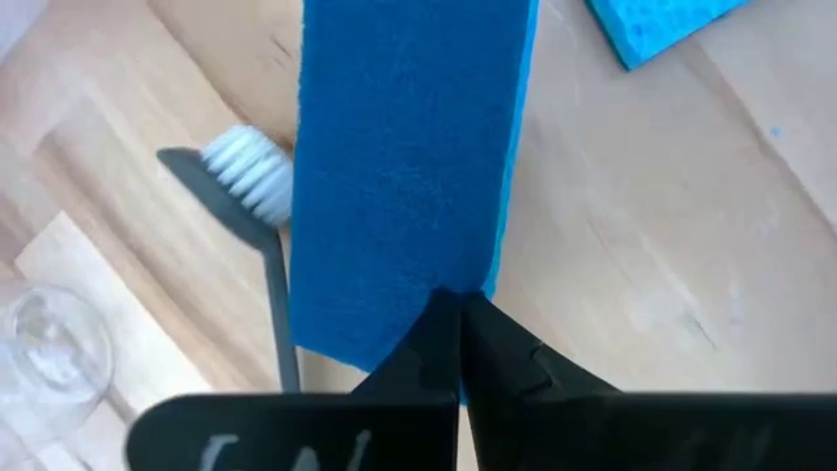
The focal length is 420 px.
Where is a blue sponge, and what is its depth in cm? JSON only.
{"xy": [413, 76], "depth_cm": 10.1}
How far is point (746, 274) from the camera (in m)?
0.14
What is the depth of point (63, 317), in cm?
19.9
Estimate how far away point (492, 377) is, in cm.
7.2
